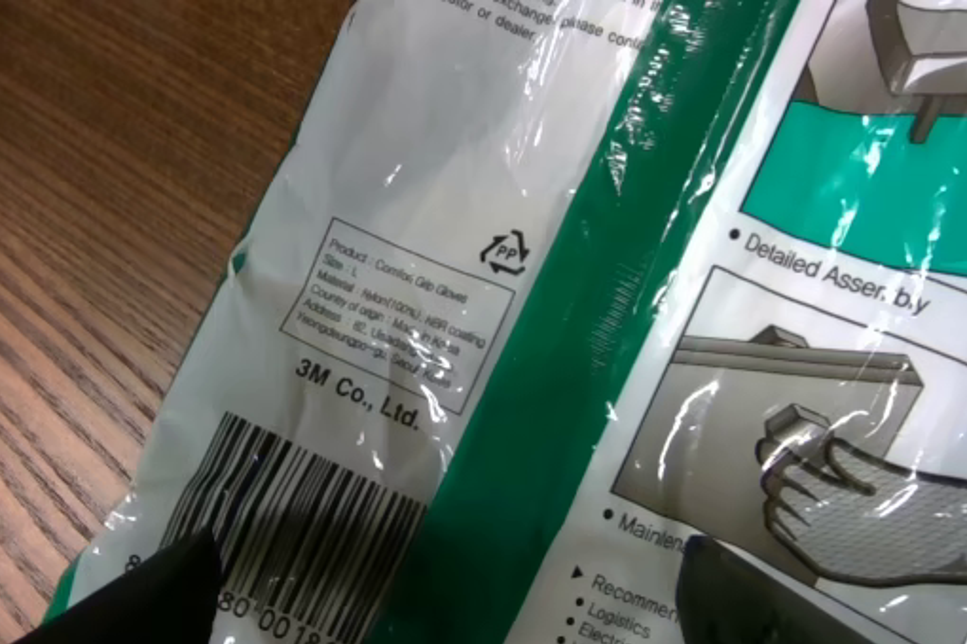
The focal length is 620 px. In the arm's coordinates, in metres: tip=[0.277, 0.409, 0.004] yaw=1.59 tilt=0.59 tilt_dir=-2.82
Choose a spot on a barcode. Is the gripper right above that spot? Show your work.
Barcode: at (313, 529)
Spot straight below the gripper: (455, 556)
Offset right in the picture ≈ -0.024 m
Offset up in the picture ≈ 0.003 m
Picture right, in the arm's axes = (cos(yaw), sin(yaw)) = (cos(1.59), sin(1.59)) = (-0.019, 1.000)
Picture up, in the arm's axes = (-sin(yaw), cos(yaw)) = (-1.000, -0.019)
Move = offset right * picture right + offset up * picture up = -0.024 * (-0.019, 1.000) + 0.003 * (-1.000, -0.019) = (-0.003, -0.024) m
Target = tip + move = (0.277, 0.409) + (-0.003, -0.024) = (0.274, 0.385) m
Length of the move = sqrt((-0.003)^2 + (-0.024)^2) = 0.024 m
Lined up (within 0.02 m)? 0.024 >= 0.02, so no
